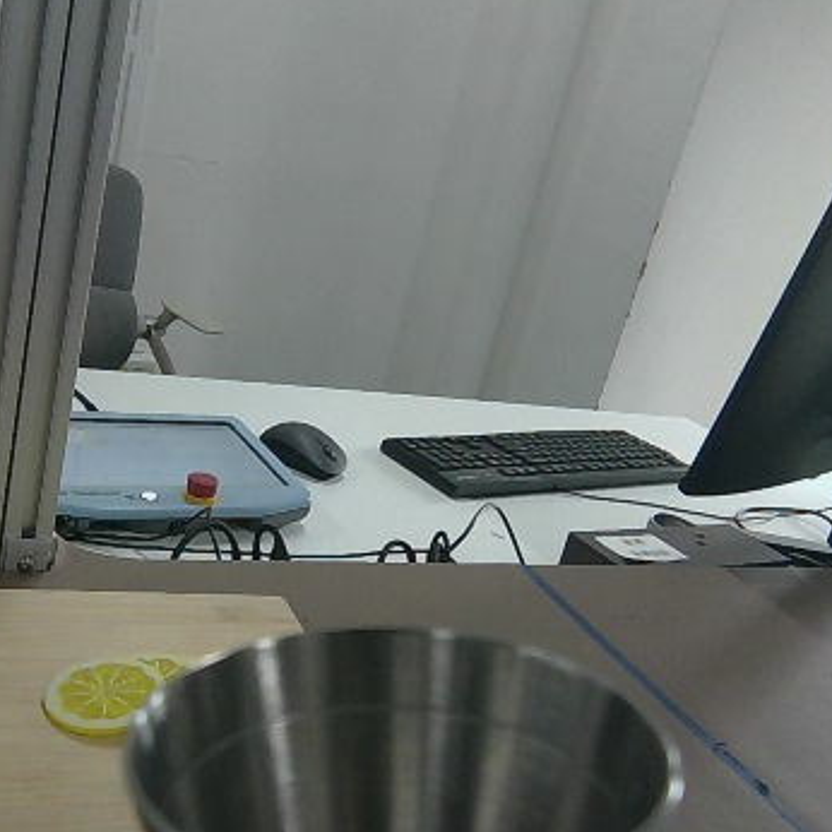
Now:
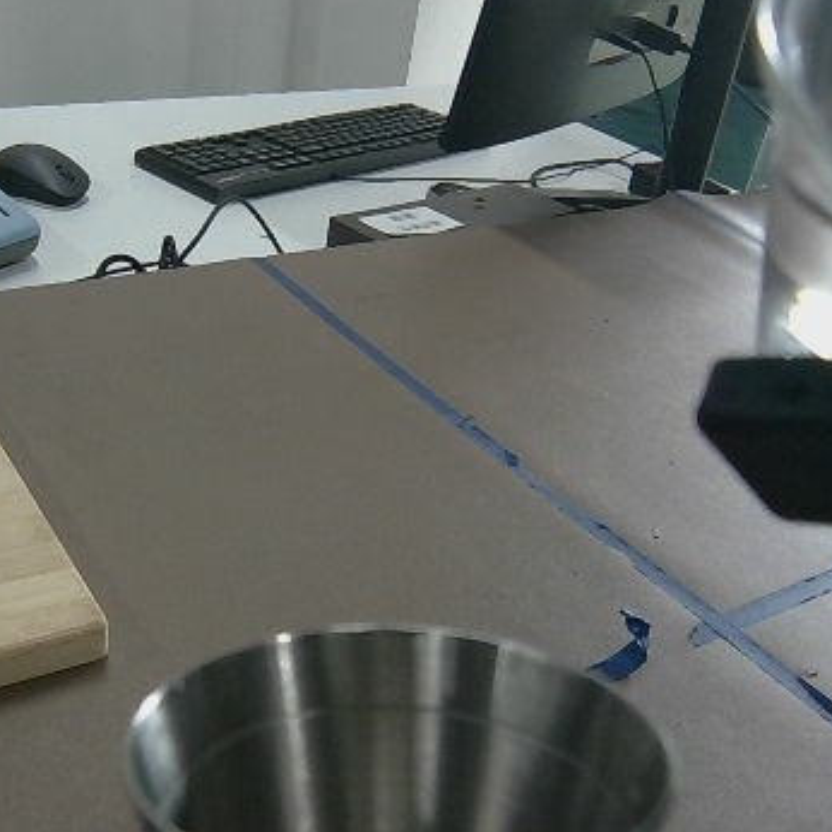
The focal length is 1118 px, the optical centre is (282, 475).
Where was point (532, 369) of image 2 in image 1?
[773, 707]
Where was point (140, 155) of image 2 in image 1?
[387, 444]
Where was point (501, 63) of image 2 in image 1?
[744, 430]
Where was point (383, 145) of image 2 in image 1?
[600, 466]
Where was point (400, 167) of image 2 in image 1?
[614, 488]
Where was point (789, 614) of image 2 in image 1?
out of view
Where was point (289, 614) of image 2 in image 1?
out of view
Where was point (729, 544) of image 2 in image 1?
out of view
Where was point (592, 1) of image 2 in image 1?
out of view
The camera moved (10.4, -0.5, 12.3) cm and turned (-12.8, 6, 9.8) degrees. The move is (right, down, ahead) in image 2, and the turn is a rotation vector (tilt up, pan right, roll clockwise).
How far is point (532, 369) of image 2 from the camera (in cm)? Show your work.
In image 1: (773, 707)
Lens distortion: small
Corrected for the turn = (773, 707) rotated by (12.8, -6, -9.8) degrees = (643, 379)
Parallax in x = 643 − 532 = 111 px
Pixels from centre = 643 − 282 = 361 px
Depth = (focal length × move right − pixels from centre × move ahead) / parallax = (1118 × 10.4 − 361 × 12.3) / 111 = (11627.2 − 4440.3) / 111 = 7186.9 / 111 = 64.7 cm
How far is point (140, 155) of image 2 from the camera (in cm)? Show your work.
In image 1: (387, 444)
Lens distortion: small
Corrected for the turn = (387, 444) rotated by (12.8, -6, -9.8) degrees = (242, 182)
Parallax in x = 242 − 140 = 102 px
Pixels from centre = 242 − 282 = -40 px
Depth = (focal length × move right − pixels from centre × move ahead) / parallax = (1118 × 10.4 − (-40) × 12.3) / 102 = (11627.2 − (-492)) / 102 = 12119.2 / 102 = 118.8 cm
